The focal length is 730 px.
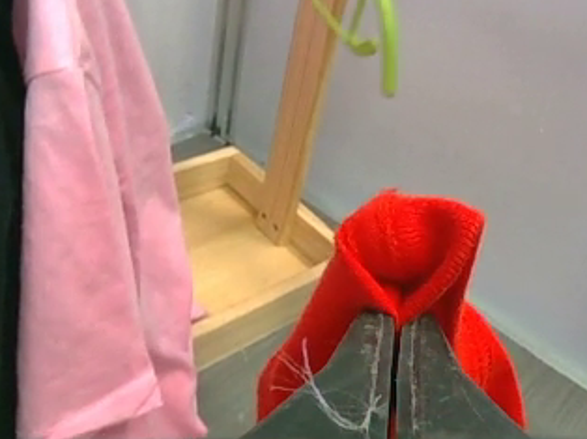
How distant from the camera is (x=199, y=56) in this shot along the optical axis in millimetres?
1010

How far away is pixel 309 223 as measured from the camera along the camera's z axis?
0.833 metres

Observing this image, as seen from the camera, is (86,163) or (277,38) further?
(277,38)

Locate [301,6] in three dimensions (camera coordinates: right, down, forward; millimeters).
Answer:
(10, -200, 700)

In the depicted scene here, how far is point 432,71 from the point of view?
82.8 centimetres

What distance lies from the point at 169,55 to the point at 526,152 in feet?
1.535

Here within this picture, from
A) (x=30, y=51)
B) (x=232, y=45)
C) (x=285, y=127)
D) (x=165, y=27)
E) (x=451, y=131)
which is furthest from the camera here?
(x=232, y=45)

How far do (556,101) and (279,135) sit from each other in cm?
29.3

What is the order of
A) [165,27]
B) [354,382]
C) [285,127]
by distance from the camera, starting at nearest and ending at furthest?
[354,382]
[285,127]
[165,27]

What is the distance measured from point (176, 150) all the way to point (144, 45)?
0.471ft

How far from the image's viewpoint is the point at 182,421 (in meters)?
0.577

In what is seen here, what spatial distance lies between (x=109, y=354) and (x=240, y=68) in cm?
72.2

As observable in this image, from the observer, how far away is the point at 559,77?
727 millimetres

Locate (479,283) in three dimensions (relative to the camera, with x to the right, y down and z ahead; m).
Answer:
(0.233, 0.080, 0.897)

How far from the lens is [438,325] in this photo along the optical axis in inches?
5.08

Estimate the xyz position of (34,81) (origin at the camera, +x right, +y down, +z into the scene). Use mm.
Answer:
(-99, -54, 304)

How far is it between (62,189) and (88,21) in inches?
3.07

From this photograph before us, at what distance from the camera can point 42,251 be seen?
32.7 centimetres

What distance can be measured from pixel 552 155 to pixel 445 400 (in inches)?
28.58

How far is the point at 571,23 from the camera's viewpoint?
696mm

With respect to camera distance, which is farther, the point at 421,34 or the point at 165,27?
the point at 165,27

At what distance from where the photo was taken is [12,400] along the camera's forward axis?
1.142 feet

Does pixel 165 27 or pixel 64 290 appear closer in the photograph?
pixel 64 290
